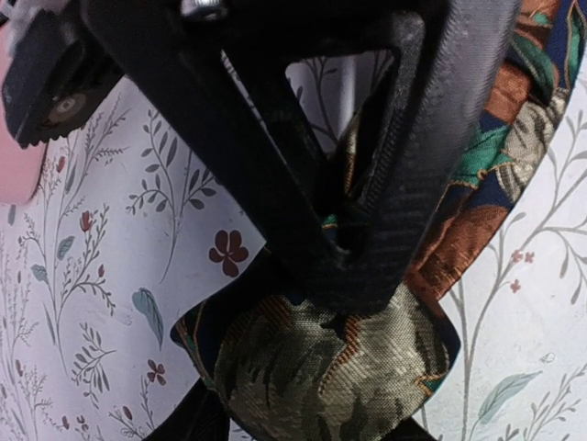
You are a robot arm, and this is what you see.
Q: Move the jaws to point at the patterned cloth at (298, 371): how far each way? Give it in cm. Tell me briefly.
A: About 0.1 cm right and 3.3 cm up.
